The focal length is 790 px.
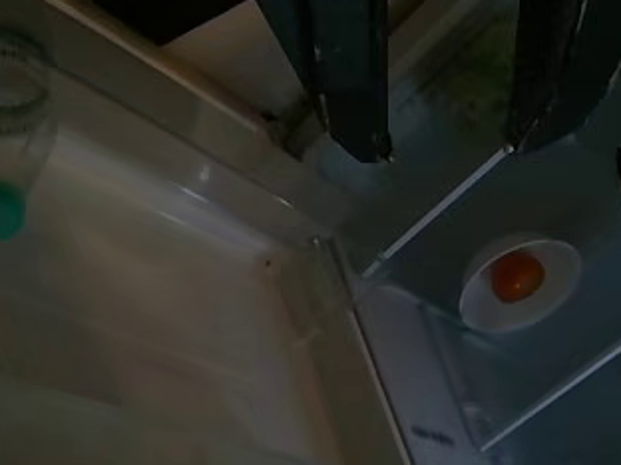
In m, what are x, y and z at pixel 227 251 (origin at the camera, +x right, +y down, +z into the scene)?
(-0.070, 0.017, 0.700)

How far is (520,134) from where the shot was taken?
4.18 inches

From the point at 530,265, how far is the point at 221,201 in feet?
1.138

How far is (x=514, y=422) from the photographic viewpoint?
73.0 cm

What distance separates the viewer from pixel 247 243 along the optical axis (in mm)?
718

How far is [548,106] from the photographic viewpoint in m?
0.092

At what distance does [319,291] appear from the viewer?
2.360 feet

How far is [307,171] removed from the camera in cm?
71.7

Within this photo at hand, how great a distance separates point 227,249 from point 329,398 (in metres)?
0.156

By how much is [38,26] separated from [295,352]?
32.0 centimetres

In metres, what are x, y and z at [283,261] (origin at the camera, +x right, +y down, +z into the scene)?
(-0.023, 0.027, 0.740)

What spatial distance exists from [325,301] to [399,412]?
0.385ft

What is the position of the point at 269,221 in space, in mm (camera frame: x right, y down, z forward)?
(-35, -9, 721)

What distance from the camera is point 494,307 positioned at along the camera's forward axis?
0.856 meters

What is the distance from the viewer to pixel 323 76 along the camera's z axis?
87 mm

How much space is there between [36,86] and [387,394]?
15.08 inches

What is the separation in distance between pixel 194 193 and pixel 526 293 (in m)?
0.382

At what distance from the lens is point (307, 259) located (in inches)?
29.10
